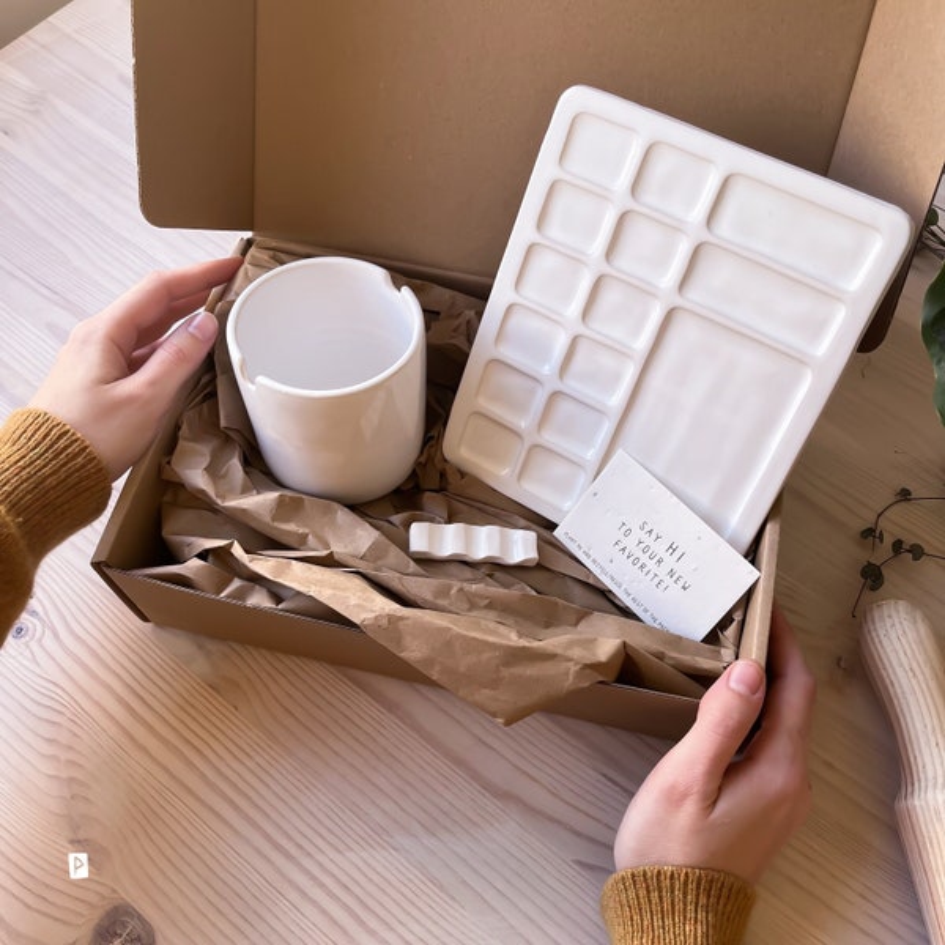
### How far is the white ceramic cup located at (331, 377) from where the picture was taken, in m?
Approx. 0.817 metres.

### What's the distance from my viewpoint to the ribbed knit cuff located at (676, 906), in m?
Approx. 0.678 metres.

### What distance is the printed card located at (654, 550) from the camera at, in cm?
Approx. 76.0 centimetres.

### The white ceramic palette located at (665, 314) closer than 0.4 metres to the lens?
No.

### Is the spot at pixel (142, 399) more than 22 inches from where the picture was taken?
Yes.

